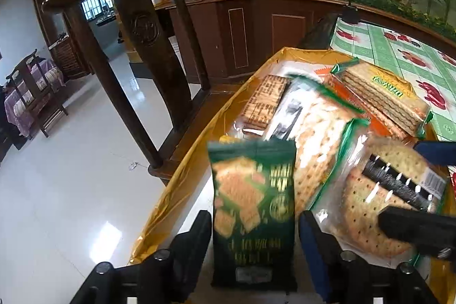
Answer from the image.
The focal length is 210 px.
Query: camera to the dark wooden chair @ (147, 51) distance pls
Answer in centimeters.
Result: 40.9 centimeters
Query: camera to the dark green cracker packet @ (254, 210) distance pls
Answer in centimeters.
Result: 11.3 centimeters
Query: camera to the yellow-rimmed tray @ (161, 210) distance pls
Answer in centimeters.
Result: 11.3 centimeters
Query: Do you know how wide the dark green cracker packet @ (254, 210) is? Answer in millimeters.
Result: 46 millimeters
